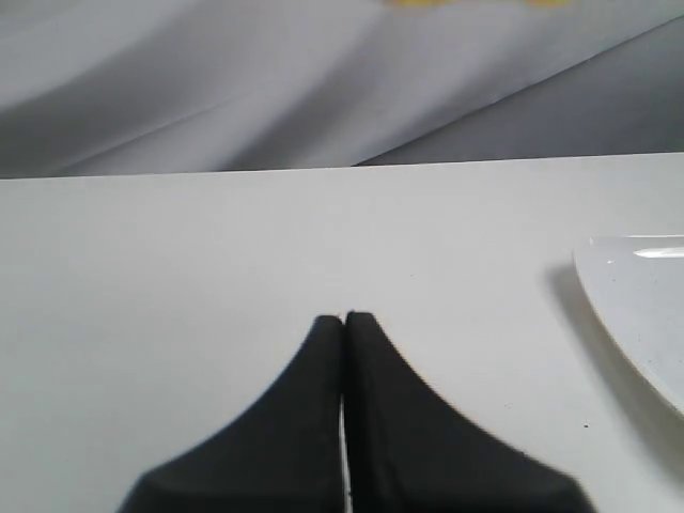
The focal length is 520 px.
* **the plate at (641, 310)/the surface at (386, 113) closer to camera:** The plate at (641, 310)
* **the plate at (641, 310) ↔ the surface at (288, 428) distance:** 40.2 cm
* **the surface at (288, 428) z distance from camera:** 7.0 cm
